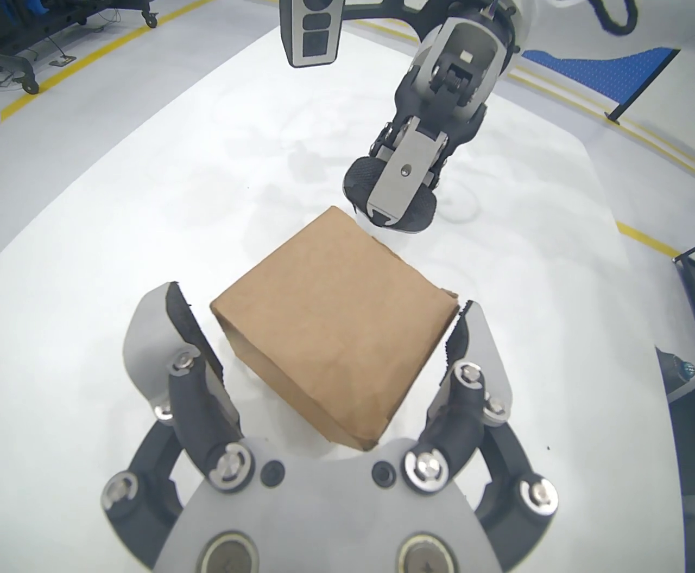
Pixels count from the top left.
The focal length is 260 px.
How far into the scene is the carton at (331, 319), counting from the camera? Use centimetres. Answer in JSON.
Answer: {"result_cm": 10.4}
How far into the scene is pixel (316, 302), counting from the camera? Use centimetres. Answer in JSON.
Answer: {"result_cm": 10.5}
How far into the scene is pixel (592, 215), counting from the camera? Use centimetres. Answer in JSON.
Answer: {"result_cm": 33.8}
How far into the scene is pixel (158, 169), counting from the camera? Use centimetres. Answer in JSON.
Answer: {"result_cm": 22.8}
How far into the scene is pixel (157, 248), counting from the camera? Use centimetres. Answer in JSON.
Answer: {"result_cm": 19.2}
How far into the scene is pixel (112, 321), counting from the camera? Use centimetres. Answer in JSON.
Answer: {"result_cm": 16.2}
